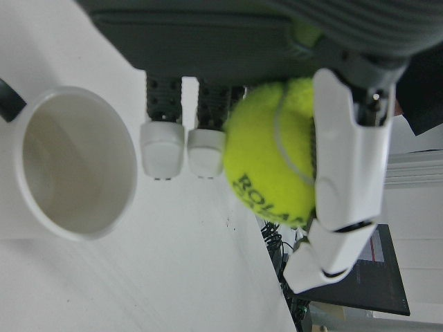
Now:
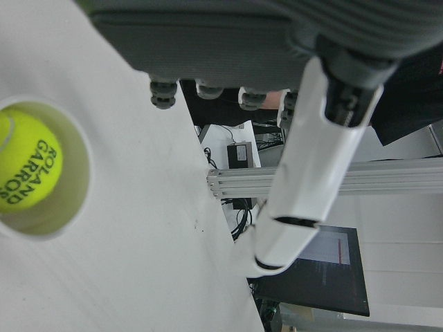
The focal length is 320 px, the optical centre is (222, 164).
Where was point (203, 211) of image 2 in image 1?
[234, 209]
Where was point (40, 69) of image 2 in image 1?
[75, 67]
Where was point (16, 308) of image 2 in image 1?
[62, 310]
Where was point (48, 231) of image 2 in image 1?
[96, 230]
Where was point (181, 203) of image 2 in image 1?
[212, 201]
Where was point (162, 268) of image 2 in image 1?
[197, 267]
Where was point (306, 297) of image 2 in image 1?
[340, 296]
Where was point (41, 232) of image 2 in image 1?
[89, 230]
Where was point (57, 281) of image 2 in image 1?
[98, 282]
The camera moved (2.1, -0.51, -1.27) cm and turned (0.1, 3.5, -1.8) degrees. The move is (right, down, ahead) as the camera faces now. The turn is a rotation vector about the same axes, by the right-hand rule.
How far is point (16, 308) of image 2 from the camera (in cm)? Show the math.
Same point in image 1: (62, 310)
Lens distortion: small
With the camera's turn undone = (62, 310) rotated by (-0.1, -3.5, 1.8) degrees = (32, 310)
Shift in x = 32 - 16 = 16 px
Pixels from centre = 32 - 222 = -190 px
Depth = (focal length · move right - pixels from centre · move ahead) / shift = (320 · 2.1 - (-190) · (-1.27)) / 16 = (672 - 241.3) / 16 = 430.7 / 16 = 26.9 cm
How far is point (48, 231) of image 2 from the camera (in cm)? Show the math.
Same point in image 1: (96, 230)
Lens distortion: small
With the camera's turn undone = (96, 230) rotated by (-0.1, -3.5, 1.8) degrees = (71, 228)
Shift in x = 71 - 48 = 23 px
Pixels from centre = 71 - 222 = -151 px
Depth = (focal length · move right - pixels from centre · move ahead) / shift = (320 · 2.1 - (-151) · (-1.27)) / 23 = (672 - 191.77) / 23 = 480.23 / 23 = 20.9 cm
